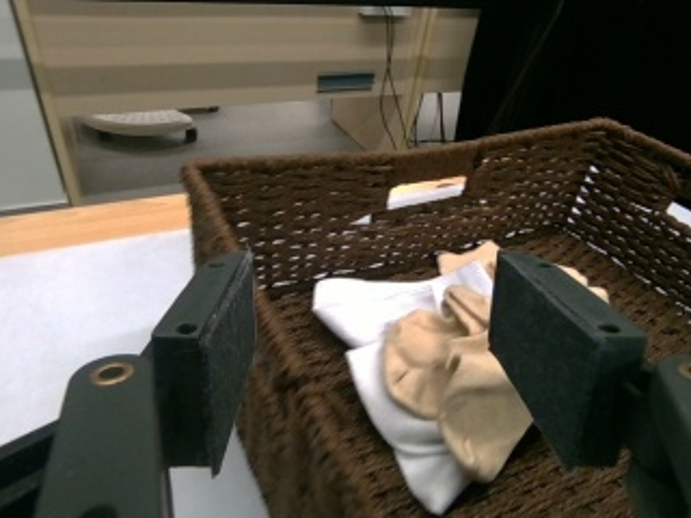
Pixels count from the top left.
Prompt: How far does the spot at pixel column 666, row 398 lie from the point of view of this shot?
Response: about 6.4 cm

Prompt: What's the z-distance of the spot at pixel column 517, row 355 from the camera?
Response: about 9.5 cm

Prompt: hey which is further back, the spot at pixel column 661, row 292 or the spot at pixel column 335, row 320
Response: the spot at pixel column 661, row 292

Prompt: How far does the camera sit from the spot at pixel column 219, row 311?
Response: about 7.8 cm

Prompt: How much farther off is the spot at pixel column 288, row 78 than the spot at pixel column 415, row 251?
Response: about 108.5 cm

